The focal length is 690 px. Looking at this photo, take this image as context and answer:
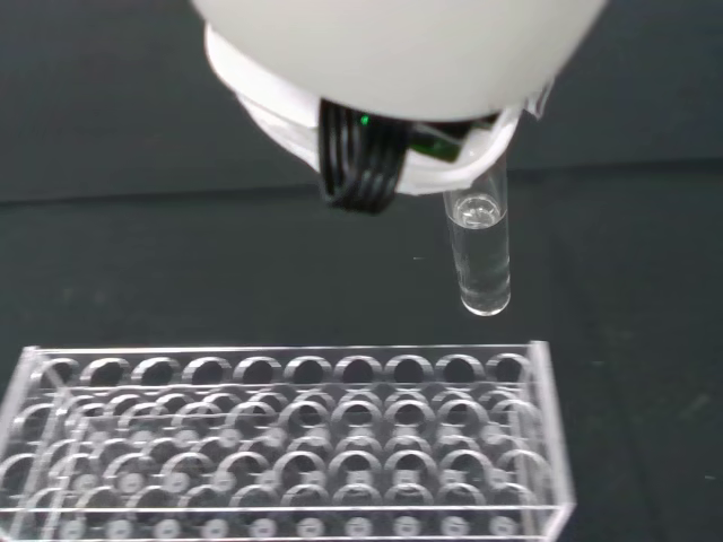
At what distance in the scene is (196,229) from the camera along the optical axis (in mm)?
481

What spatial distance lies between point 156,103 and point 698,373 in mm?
431

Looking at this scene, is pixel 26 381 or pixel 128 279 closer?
pixel 26 381

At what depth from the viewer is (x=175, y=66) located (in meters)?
0.530

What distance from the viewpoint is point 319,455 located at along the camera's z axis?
1.183 ft

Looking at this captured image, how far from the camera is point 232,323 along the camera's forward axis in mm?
429

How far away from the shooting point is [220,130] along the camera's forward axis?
1.805ft

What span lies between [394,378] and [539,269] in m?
0.130

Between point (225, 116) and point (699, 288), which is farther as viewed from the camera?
point (225, 116)

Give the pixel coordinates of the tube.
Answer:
[481,255]

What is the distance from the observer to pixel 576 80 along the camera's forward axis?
52.5cm

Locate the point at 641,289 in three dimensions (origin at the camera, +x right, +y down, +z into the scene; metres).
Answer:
(0.175, 0.011, 0.441)

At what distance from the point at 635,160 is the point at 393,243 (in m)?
0.199

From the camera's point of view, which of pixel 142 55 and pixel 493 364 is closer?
pixel 493 364

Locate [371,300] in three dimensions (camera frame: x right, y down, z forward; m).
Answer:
(0.004, 0.019, 0.439)

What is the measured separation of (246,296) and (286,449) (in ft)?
0.382

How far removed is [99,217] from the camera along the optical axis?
0.491m

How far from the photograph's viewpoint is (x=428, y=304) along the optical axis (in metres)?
0.436
